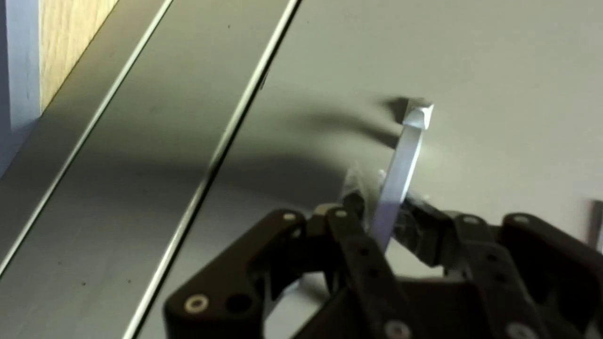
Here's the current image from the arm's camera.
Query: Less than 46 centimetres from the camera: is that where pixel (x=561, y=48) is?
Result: Yes
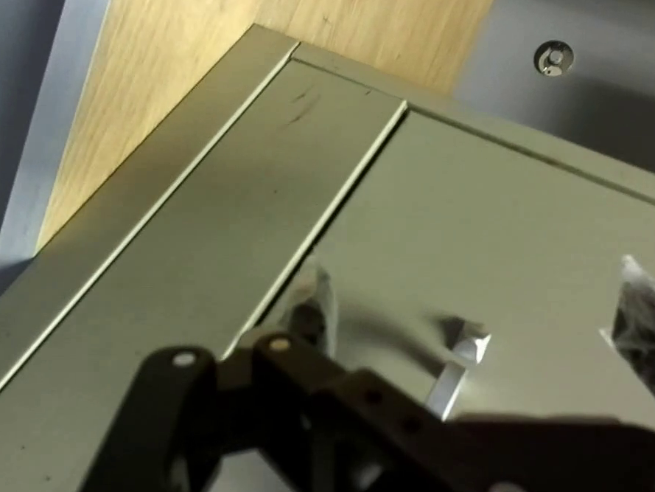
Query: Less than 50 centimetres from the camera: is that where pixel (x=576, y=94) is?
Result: No
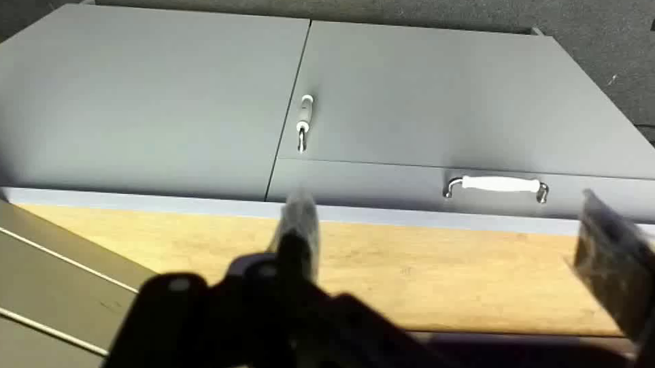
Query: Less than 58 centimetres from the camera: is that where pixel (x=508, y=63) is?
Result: No
